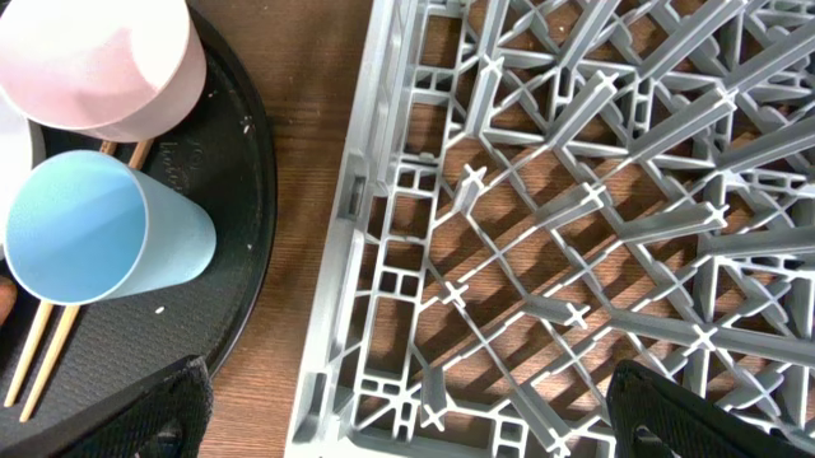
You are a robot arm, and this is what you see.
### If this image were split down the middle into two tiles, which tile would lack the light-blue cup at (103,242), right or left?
Right

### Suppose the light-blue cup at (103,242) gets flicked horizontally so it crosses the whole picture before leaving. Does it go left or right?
Right

